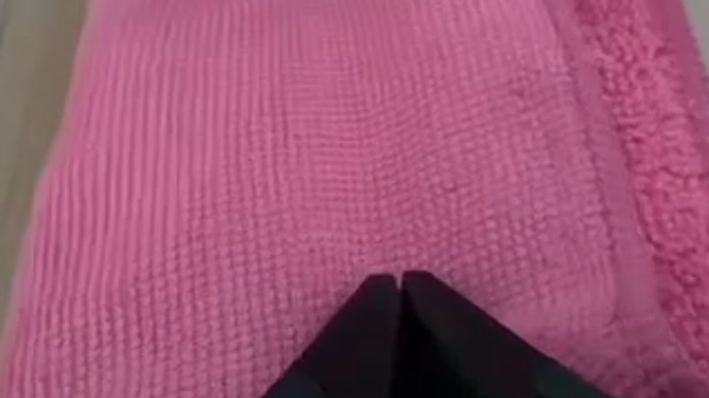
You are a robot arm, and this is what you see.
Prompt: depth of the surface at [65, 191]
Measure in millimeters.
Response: I'd say 131 mm.

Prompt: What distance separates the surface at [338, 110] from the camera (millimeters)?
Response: I'd say 136 mm.

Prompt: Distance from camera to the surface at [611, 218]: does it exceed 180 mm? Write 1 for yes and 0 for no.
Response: 0

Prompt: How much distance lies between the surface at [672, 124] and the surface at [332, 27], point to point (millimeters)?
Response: It comes to 67 mm.

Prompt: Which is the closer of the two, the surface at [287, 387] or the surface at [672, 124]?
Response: The surface at [287, 387] is the nearer one.

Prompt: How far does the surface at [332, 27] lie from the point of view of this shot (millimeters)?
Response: Roughly 148 mm from the viewpoint.

